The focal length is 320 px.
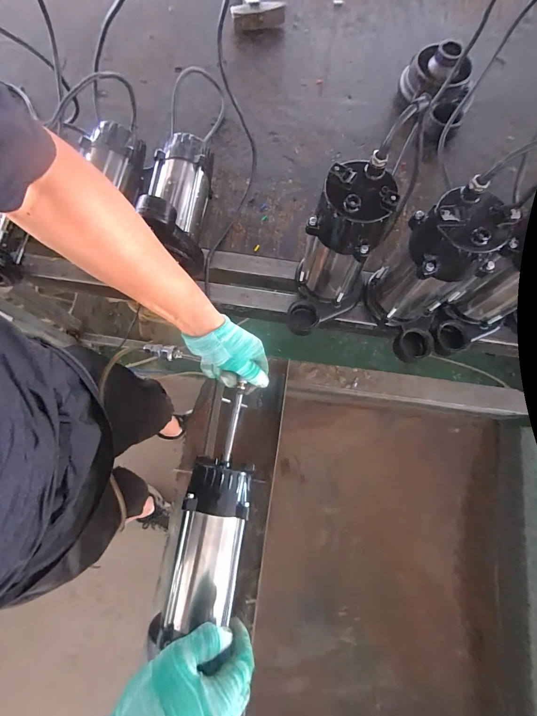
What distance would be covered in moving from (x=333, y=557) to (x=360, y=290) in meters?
0.53

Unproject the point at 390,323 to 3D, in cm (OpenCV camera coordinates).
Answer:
(20.5, -5.7, 53.6)

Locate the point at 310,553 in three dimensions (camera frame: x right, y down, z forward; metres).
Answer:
(0.087, 0.405, 0.661)

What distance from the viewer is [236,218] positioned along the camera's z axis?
0.62m

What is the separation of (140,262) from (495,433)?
0.68 metres

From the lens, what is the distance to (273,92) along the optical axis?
68.4 centimetres

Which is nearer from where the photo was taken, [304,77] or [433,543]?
[433,543]

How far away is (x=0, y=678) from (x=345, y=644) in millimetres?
1276

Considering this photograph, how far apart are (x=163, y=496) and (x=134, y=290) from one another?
98.7cm

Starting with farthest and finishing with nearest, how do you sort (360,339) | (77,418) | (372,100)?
(360,339), (372,100), (77,418)

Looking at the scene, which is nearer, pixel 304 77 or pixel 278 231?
pixel 278 231

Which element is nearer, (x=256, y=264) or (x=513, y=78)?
(x=256, y=264)

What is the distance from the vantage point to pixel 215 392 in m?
0.54

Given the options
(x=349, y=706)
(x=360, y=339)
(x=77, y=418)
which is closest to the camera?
(x=77, y=418)

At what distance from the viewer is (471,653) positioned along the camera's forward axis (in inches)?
21.77

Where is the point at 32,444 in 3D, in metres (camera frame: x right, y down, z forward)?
(-0.231, 0.084, 0.313)

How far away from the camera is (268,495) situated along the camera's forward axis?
0.51 m

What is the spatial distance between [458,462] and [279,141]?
750mm

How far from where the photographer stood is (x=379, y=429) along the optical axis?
68.6cm

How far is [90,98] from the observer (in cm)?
68.7

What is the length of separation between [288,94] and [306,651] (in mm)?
1125

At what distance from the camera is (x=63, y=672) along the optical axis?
107.9cm

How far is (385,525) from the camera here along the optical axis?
0.65 meters
